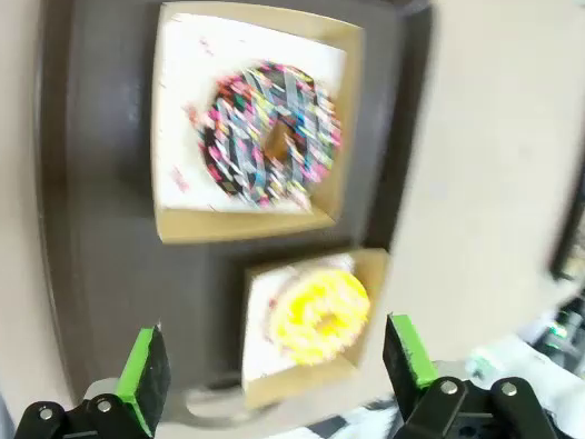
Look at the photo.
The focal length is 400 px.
To blur out the part of the black tray located at <117, 280> for privacy, which half of the image should I blur, right or left?
(a) right (b) left

b

Would the NumPy slice img[:, :img.shape[1] // 2] include the part of the black tray located at <117, 280>?
(a) yes (b) no

a

